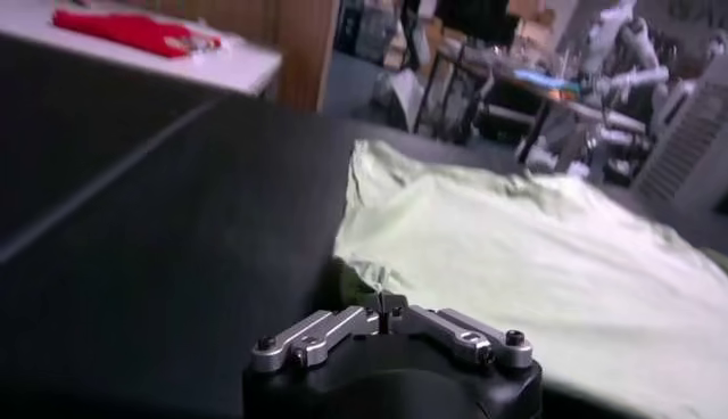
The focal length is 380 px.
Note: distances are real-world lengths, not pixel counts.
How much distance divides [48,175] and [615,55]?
3.207 metres

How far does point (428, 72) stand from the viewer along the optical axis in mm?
4042

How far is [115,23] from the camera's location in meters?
0.796

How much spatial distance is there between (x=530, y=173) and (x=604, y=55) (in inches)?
99.83

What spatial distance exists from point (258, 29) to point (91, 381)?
1416mm

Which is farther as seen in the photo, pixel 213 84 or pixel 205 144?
pixel 213 84

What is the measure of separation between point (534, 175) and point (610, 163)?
3.065m

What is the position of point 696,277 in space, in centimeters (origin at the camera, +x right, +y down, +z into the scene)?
(44.6, 8.9, 49.6)

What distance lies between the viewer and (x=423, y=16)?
2892 millimetres

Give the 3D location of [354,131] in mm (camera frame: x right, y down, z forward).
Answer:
(-18, -137, 650)

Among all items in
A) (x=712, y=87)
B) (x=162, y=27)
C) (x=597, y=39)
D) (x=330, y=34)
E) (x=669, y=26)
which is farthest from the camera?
(x=669, y=26)

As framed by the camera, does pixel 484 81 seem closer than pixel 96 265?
No

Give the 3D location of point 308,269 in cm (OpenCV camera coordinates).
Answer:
(-4.8, 5.0, 32.2)

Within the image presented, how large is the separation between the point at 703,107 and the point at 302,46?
4.719 feet

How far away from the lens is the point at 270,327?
26.0cm

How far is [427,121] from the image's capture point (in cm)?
356.5

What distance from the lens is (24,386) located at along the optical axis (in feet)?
0.621

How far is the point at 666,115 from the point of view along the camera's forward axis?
1.828 metres

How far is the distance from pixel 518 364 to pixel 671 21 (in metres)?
9.197

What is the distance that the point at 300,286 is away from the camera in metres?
0.302

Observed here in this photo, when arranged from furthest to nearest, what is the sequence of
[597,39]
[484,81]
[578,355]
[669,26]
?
[669,26] → [597,39] → [484,81] → [578,355]

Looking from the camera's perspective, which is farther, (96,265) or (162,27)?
(162,27)

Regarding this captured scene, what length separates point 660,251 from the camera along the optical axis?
0.542 m
